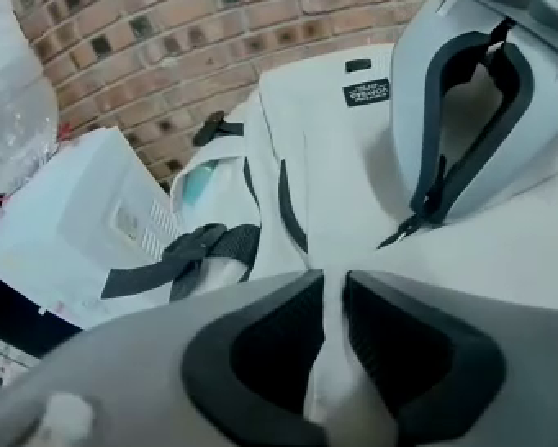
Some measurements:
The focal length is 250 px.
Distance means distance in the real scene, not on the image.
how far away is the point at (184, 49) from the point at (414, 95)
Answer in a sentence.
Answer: Taking depth into account, the point at (414, 95) and the point at (184, 49) are 555 millimeters apart.
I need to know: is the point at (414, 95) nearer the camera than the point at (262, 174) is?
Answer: yes
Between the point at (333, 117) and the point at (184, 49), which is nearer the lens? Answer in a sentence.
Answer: Of the point at (184, 49) and the point at (333, 117), the camera is closer to the point at (333, 117).
